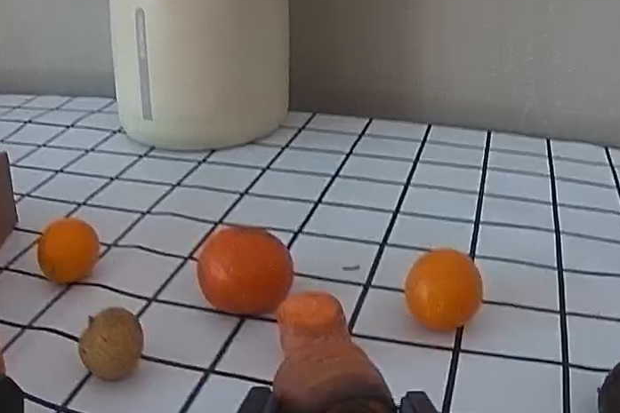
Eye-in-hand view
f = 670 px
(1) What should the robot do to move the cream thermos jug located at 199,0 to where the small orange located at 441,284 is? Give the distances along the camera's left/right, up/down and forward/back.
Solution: right by 13.6 centimeters; down by 18.1 centimeters; back by 13.9 centimeters
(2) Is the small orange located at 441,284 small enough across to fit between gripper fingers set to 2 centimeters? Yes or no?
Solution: no
